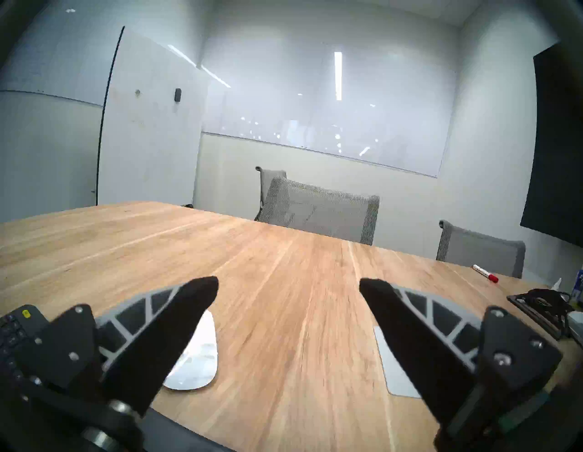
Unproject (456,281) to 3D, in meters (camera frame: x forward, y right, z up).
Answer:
(0.574, 0.482, -0.173)

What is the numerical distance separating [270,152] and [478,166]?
2023mm

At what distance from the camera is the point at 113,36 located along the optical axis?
4.431 feet

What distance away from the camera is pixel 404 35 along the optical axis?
201.8 centimetres

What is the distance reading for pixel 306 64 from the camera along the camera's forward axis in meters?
2.305

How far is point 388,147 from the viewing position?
2280 mm

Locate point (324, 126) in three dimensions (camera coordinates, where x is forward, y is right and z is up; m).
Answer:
(2.382, 0.402, 1.042)

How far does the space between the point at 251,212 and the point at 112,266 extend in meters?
2.429

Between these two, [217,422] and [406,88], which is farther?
[406,88]

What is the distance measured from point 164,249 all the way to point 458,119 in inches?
104.97

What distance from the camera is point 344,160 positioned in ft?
7.851

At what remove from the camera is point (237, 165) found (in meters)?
2.660

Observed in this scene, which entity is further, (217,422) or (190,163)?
(190,163)

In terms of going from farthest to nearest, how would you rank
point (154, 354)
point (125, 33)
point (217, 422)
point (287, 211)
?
point (125, 33)
point (287, 211)
point (217, 422)
point (154, 354)

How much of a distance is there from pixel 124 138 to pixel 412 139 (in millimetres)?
2710

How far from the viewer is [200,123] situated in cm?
244.1

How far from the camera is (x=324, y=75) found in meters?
2.287

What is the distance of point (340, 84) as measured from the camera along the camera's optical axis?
227.0cm

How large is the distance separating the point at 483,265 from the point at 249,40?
3.098 metres

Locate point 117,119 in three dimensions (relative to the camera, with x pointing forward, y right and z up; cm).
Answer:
(148.6, -130.7, 77.8)

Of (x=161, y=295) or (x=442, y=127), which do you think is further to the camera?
(x=442, y=127)

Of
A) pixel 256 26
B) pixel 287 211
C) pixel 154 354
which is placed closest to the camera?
pixel 154 354

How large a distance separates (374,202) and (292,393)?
78.8cm
